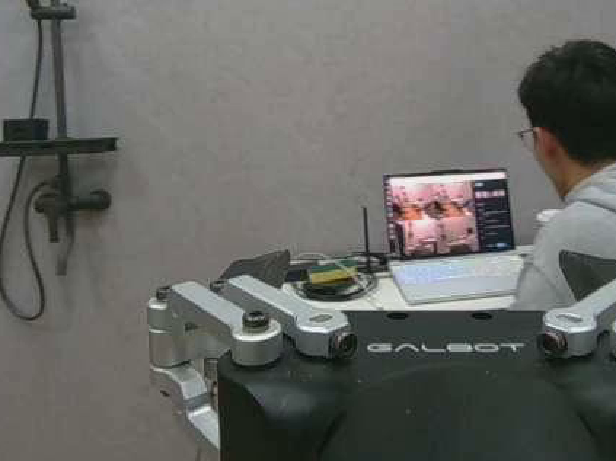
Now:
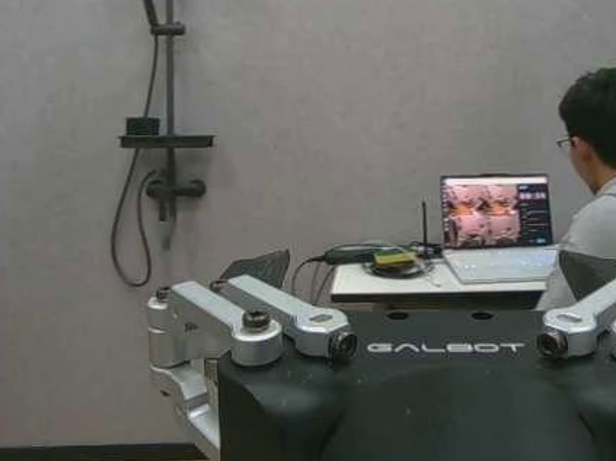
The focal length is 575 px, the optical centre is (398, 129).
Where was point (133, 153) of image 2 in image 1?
[18, 162]
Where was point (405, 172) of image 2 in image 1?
[345, 172]
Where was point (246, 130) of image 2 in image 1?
[156, 129]
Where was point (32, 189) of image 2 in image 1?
out of view
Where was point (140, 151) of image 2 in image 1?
[27, 160]
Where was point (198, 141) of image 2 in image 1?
[97, 145]
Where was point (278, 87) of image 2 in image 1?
[192, 79]
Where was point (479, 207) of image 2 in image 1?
[430, 209]
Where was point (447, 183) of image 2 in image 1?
[392, 184]
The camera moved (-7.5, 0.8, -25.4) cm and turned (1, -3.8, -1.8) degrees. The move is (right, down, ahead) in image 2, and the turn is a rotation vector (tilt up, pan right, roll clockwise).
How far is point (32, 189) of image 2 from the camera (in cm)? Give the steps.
Same point in image 1: out of view, so can't triangulate
Depth by eye ≈ 193.1 cm
